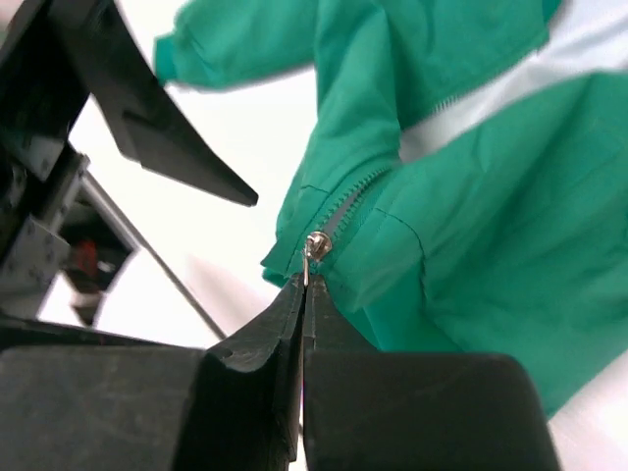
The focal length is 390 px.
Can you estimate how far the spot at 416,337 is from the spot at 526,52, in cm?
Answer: 23.9 centimeters
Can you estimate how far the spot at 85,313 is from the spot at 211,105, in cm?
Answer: 31.4 centimeters
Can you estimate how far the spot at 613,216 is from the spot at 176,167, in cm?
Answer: 26.0 centimeters
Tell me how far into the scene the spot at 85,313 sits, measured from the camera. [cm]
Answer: 49.5 centimeters
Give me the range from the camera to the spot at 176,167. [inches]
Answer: 7.7 inches
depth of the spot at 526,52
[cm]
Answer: 30.2 centimeters
